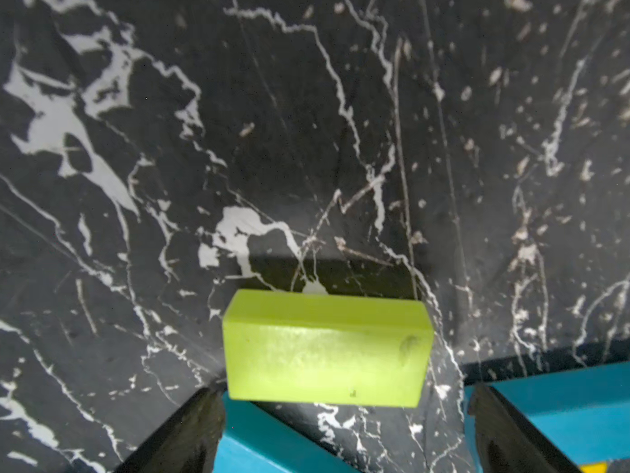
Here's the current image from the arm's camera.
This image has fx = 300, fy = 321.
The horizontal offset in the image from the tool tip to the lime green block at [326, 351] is 7 mm left.
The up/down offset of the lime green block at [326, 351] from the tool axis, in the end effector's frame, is 18 mm up.
